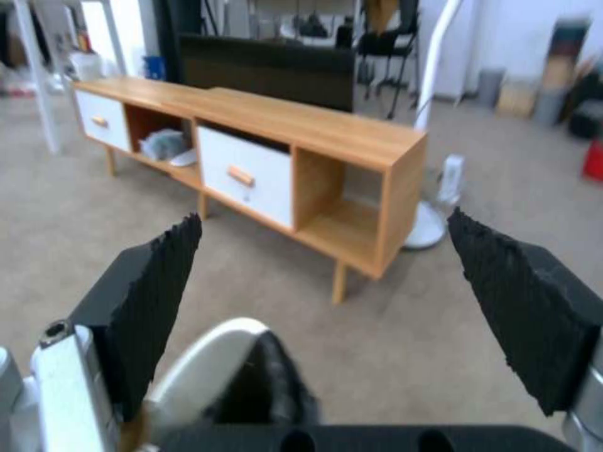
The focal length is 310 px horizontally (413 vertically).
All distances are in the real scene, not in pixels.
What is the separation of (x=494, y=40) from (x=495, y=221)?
2.542 meters

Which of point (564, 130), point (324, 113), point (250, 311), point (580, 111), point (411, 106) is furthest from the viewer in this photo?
point (411, 106)

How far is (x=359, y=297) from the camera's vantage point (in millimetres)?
1029

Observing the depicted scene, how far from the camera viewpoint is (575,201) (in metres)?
1.569

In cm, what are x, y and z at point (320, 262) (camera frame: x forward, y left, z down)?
(116.6, -7.1, 10.4)

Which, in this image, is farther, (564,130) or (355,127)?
(564,130)

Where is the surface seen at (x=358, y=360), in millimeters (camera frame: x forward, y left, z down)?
(843, -157, 279)

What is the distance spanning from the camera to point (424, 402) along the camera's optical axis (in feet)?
2.464

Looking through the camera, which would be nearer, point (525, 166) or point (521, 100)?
point (525, 166)

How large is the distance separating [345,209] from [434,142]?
152.6cm

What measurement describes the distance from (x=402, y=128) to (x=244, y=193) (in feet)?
1.845

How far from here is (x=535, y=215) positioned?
4.779 feet

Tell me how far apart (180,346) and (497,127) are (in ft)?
9.160

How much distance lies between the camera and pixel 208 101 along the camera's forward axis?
1.275 m

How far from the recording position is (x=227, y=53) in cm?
142.2

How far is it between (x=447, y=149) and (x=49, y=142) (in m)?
2.824

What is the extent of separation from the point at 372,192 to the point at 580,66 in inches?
100.56

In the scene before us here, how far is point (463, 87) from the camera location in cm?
328.6

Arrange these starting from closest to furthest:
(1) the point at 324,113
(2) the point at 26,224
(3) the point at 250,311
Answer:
(3) the point at 250,311, (1) the point at 324,113, (2) the point at 26,224

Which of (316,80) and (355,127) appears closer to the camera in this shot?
(355,127)

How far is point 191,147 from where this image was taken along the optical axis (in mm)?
1511

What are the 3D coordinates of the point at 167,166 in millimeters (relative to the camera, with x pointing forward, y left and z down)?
(1359, 600, -197)

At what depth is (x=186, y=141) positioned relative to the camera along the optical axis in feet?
5.062
